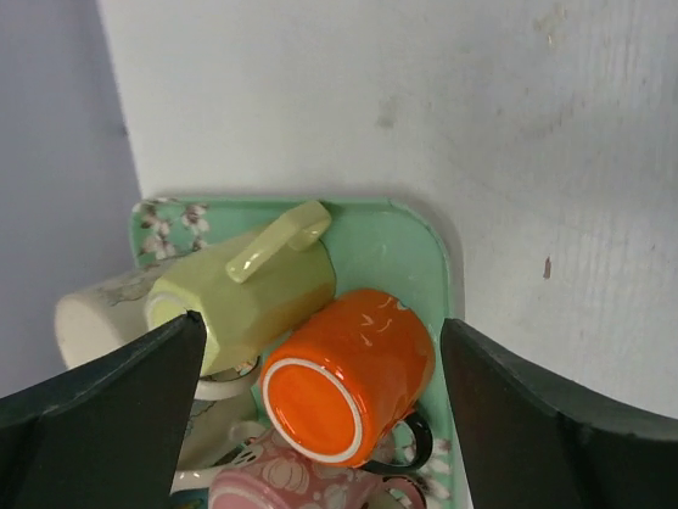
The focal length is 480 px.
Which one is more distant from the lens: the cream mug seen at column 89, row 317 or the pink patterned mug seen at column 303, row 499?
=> the cream mug
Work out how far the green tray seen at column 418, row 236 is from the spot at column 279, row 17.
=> around 16.6 cm
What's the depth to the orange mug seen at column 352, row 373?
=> around 26.1 cm
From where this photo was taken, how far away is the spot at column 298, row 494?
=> around 28.3 cm
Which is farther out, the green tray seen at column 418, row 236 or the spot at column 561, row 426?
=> the green tray seen at column 418, row 236
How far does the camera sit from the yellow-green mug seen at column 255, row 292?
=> around 28.5 cm
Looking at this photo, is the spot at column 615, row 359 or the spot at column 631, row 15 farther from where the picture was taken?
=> the spot at column 615, row 359
